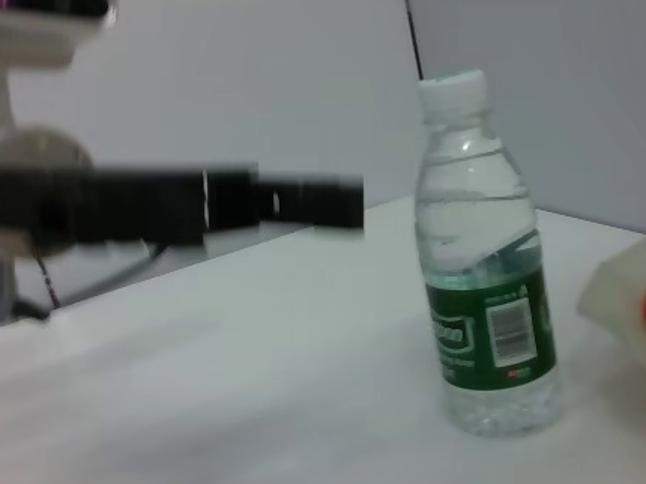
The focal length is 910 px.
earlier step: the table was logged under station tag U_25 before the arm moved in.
(1) Estimate the true distance between the spot seen at (622,298) and the bottle seen at (487,281). Answer in inches. A rough figure will do. Leave out the unit.
Solution: 4
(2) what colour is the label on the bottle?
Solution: the label is dark green.
(3) Tell me the distance from the viewpoint to the bottle seen at (487,281). Answer in inches. A rough figure will do. Leave out the unit.
Solution: 17
(4) Could you estimate how far the spot seen at (622,298) is from the camera? Answer in inches. A rough figure will do. Leave out the unit.
Solution: 19
(5) From where this photo was taken, how far away is the spot at (639,465)? Answer in inches. A rough figure will do. Leave out the unit.
Solution: 16
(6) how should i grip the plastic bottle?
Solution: gently around the middle, without squeezing hard
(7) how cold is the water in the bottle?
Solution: can't tell that from a photo
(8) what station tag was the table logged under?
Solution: U_25
